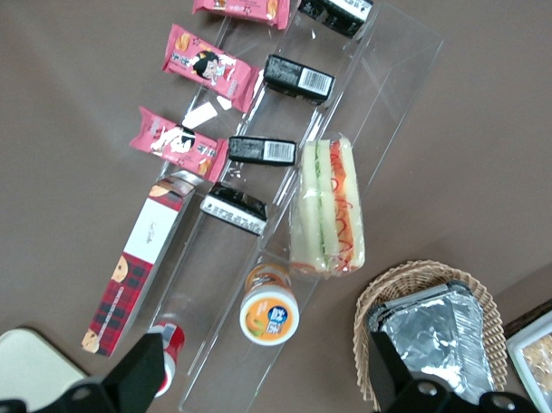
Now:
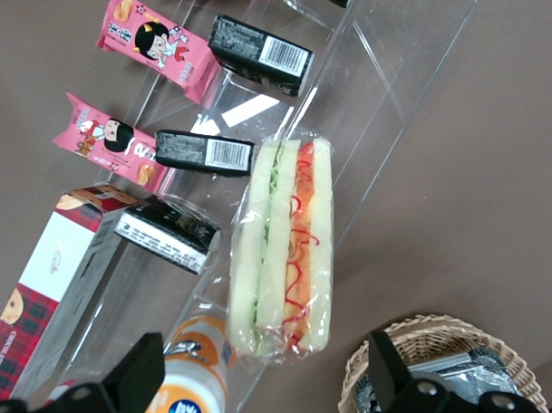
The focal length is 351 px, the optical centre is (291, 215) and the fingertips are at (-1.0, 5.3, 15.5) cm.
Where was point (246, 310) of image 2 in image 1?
[318, 246]
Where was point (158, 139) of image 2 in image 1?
[230, 142]
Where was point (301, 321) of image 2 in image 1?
[349, 251]
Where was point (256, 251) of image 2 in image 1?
[316, 213]
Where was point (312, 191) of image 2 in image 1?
[344, 174]
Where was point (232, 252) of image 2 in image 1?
[300, 215]
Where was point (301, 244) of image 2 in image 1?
[342, 208]
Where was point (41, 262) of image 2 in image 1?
[139, 235]
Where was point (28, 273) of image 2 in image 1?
[130, 244]
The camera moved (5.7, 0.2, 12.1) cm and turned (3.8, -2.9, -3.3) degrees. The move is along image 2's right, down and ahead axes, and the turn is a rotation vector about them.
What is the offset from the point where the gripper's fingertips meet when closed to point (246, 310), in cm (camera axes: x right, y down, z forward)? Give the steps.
In image 1: (318, 246)
Lens distortion: small
Without the rotation = (318, 246) rotated by (-3.8, 2.9, 3.3) degrees = (334, 272)
Parallax in x = 334 - 246 = 88 px
Pixels from centre = 334 - 291 = 43 px
Depth = (focal length * move right - pixels from centre * move ahead) / parallax = (351 * 5.7 - 43 * 12.1) / 88 = (2000.7 - 520.3) / 88 = 1480.4 / 88 = 16.8 cm
Right of the camera = (x - centre x) * depth / focal length = (246 - 291) * 16.8 / 351 = -2.2 cm
Down from the camera = (y - centre y) * depth / focal length = (310 - 215) * 16.8 / 351 = 4.5 cm
From the fingertips = (right, down, depth) - fingertips = (-2.2, 4.5, 16.8) - (-1.0, 5.3, 15.5) = (-1.2, -0.8, 1.3) cm
Is that point where the fingertips would close? maybe
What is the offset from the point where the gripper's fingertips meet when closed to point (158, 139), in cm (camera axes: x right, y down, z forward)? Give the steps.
In image 1: (230, 142)
Lens distortion: small
Without the rotation = (230, 142) rotated by (-3.8, 2.9, 3.3) degrees = (252, 164)
Parallax in x = 252 - 158 = 94 px
Pixels from centre = 252 - 291 = -39 px
Depth = (focal length * move right - pixels from centre * move ahead) / parallax = (351 * 5.7 - (-39) * 12.1) / 94 = (2000.7 - (-471.9)) / 94 = 2472.6 / 94 = 26.3 cm
Right of the camera ≈ -10.1 cm
Down from the camera ≈ -5.8 cm
From the fingertips = (right, down, depth) - fingertips = (-10.1, -5.8, 26.3) - (-1.0, 5.3, 15.5) = (-9.1, -11.1, 10.8) cm
Is that point where the fingertips would close? no
